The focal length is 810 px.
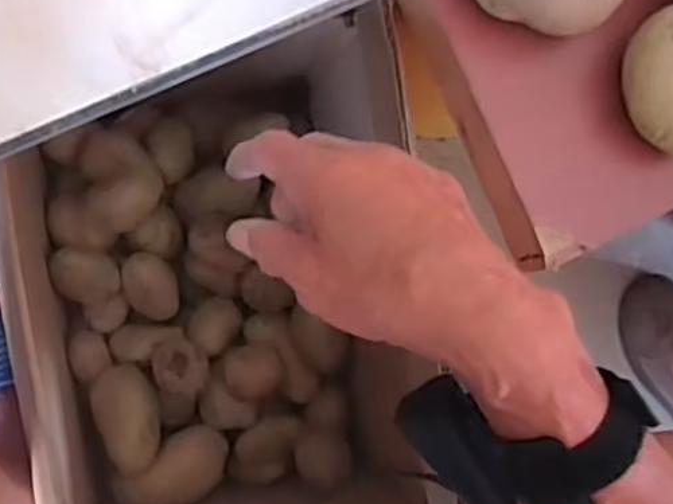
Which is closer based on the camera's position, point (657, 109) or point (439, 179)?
point (439, 179)

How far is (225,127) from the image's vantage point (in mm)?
772

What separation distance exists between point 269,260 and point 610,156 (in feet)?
0.723

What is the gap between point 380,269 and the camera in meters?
0.328

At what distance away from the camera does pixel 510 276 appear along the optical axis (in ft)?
1.099

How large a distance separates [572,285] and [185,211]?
454mm

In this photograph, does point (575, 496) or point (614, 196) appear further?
point (614, 196)

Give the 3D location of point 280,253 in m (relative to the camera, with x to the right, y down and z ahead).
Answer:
(-0.026, 0.001, 0.370)

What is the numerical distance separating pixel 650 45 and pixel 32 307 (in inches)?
16.97

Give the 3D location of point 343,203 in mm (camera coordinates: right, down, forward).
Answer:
(2, -19, 339)

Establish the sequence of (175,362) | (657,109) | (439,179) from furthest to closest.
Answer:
(175,362) > (657,109) > (439,179)

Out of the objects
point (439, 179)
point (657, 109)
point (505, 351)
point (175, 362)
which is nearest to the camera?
point (505, 351)

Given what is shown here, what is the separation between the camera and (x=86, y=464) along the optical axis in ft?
2.298

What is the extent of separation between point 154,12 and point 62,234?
12.88 inches

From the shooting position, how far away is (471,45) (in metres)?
0.470

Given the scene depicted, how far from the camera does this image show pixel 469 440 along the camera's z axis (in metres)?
0.359

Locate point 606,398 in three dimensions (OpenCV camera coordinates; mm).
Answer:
(106, 59, 334)

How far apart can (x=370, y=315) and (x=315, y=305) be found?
30 millimetres

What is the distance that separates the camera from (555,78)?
480mm

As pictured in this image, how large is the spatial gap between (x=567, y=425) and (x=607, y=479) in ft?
0.089

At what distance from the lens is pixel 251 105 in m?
0.791

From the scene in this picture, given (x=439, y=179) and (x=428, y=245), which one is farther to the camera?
(x=439, y=179)

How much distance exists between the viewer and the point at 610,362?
94.8 cm
